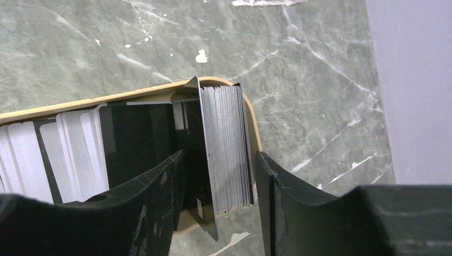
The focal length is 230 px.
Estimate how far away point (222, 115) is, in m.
0.16
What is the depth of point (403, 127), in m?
0.34
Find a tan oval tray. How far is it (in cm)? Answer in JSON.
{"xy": [64, 105], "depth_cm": 13.4}
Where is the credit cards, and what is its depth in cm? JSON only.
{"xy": [226, 144], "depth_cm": 15.5}
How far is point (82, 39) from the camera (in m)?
0.17
